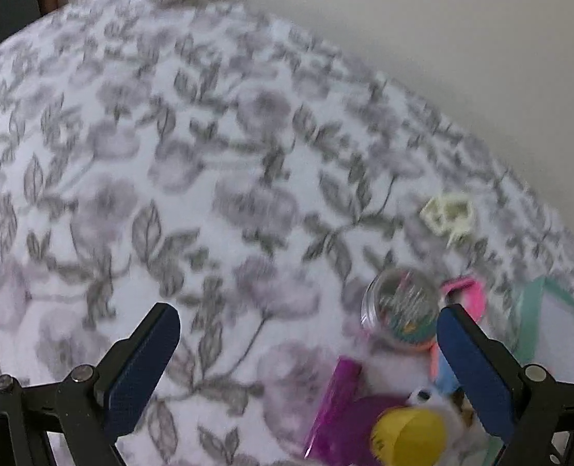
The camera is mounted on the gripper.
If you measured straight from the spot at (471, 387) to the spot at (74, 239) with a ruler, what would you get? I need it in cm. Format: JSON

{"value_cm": 27.1}

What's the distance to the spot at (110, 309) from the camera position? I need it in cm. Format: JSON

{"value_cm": 20.1}

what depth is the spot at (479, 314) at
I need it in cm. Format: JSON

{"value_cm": 24.1}

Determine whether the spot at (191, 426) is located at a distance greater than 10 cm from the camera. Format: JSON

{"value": true}

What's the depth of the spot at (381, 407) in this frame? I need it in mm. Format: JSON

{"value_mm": 174}

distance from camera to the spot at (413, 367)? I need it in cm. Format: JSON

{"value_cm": 22.3}

